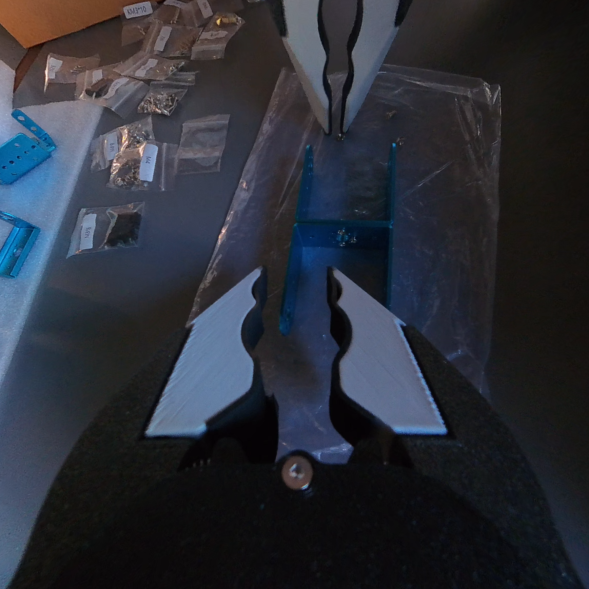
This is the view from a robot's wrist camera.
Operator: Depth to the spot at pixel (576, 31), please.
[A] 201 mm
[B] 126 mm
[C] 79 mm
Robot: A
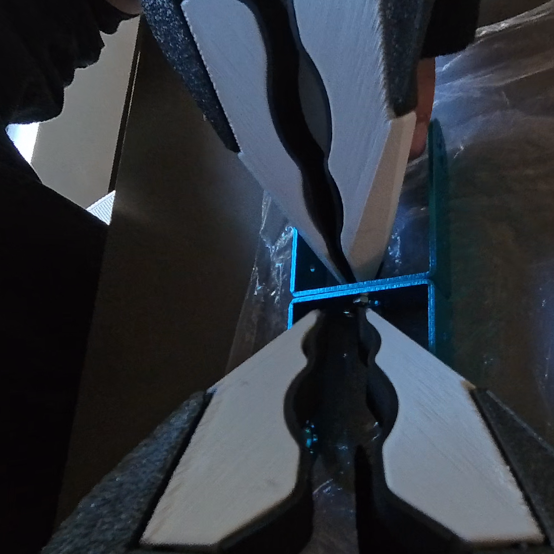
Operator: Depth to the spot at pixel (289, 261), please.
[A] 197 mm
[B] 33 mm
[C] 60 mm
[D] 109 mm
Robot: A
